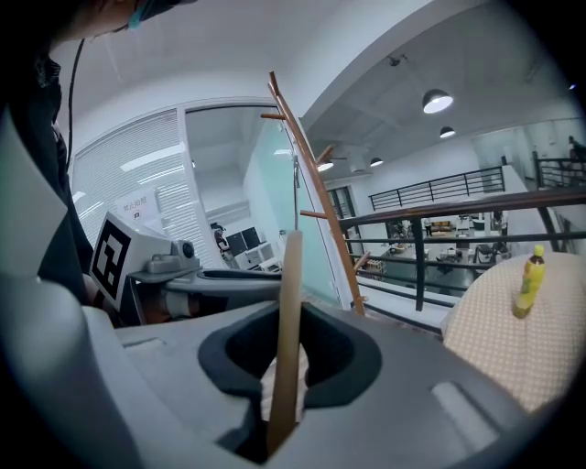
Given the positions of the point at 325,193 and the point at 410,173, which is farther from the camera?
the point at 410,173

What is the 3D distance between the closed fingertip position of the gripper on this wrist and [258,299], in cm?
2.6

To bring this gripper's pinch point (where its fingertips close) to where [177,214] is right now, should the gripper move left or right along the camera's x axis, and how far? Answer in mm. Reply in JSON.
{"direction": "left", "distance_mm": 790}

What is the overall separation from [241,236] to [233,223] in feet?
3.713

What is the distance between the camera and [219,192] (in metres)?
3.764

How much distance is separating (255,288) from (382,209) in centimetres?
789.5

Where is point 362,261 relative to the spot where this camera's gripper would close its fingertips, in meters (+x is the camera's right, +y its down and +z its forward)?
(0.257, 0.052, 0.365)

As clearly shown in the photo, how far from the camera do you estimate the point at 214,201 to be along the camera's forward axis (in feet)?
12.184

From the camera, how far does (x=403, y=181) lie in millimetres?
5072

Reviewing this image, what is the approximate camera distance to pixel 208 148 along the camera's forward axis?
2766 millimetres

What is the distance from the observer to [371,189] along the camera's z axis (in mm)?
6518

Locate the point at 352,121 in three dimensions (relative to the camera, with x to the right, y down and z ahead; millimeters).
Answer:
(1828, -3501, 3458)

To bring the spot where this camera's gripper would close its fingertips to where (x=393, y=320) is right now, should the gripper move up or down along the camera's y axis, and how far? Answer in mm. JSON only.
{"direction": "down", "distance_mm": 783}

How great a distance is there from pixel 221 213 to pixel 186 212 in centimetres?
333.3

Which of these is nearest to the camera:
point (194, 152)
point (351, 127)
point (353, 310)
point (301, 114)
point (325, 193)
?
point (325, 193)

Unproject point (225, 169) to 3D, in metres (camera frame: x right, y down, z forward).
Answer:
(-2.103, -1.974, 3.805)

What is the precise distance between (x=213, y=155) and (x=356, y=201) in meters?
5.969

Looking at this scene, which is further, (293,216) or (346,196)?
(346,196)

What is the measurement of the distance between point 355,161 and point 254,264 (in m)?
4.669

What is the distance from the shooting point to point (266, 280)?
0.130m

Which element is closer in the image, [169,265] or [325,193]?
[169,265]

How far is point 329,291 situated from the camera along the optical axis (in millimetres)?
1580

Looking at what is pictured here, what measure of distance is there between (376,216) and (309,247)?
81.5 centimetres

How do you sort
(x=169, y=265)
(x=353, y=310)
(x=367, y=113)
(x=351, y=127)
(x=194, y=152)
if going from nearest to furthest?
1. (x=169, y=265)
2. (x=353, y=310)
3. (x=194, y=152)
4. (x=367, y=113)
5. (x=351, y=127)

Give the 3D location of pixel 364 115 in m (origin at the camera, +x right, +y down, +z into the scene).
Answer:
(2.172, -3.579, 3.199)

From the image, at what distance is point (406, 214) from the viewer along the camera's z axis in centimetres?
83.3

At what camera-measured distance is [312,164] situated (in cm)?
42.9
